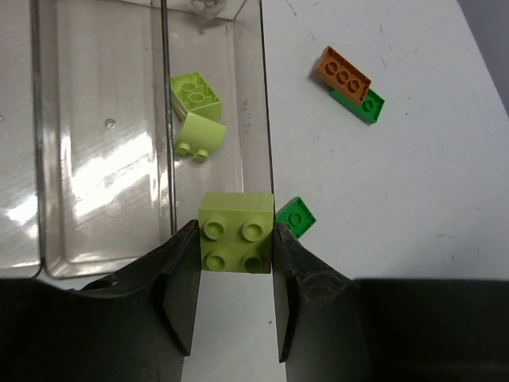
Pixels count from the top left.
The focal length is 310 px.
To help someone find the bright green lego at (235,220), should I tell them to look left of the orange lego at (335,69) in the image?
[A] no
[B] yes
B
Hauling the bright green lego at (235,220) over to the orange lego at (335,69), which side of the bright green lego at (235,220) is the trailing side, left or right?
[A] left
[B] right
A
